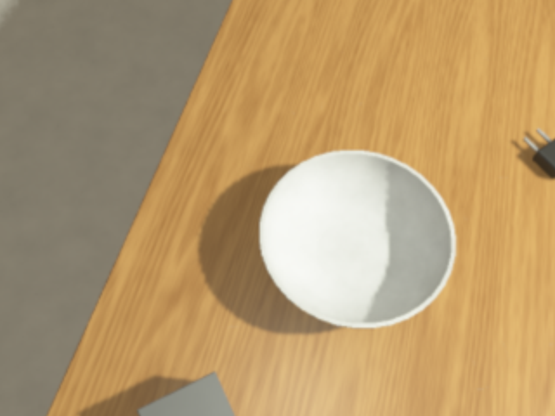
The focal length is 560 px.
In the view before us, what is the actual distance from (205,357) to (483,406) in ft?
0.717

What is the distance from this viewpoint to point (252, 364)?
1.432ft

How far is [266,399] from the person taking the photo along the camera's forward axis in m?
0.424

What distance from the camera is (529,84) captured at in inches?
22.68

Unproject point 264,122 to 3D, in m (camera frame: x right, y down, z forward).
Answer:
(-0.012, -0.082, 0.548)

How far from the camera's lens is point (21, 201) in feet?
3.973

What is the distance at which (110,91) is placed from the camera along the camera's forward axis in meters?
1.353

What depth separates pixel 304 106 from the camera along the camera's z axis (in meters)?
0.558

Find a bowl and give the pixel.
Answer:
(358, 240)

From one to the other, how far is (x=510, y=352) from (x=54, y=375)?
2.818 feet

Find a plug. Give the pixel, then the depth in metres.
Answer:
[554,156], 0.511 metres

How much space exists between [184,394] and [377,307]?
0.162 metres

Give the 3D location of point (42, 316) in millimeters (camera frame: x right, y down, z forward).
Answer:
(-436, 203, 1094)

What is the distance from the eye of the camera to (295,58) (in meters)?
0.588

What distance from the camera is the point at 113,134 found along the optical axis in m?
1.294
